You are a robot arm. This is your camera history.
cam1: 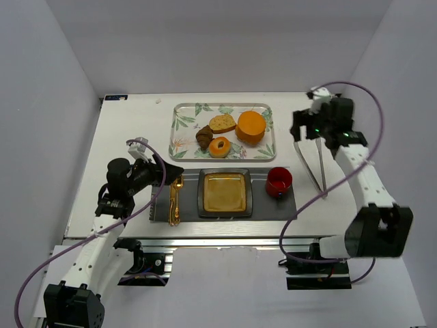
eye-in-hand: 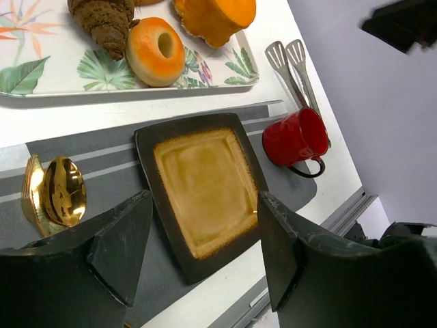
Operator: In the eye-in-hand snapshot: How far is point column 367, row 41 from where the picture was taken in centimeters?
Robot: Roughly 69.3 cm.
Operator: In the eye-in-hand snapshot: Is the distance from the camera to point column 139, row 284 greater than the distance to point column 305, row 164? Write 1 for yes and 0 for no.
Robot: 0
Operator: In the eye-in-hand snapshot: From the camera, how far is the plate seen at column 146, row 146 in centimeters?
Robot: Roughly 31.8 cm.
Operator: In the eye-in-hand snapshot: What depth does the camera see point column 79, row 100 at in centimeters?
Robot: Roughly 30.6 cm.
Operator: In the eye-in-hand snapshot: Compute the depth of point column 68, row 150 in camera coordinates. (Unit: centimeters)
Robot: Roughly 27.9 cm.
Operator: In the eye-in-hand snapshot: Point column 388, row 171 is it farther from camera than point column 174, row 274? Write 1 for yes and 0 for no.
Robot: 1
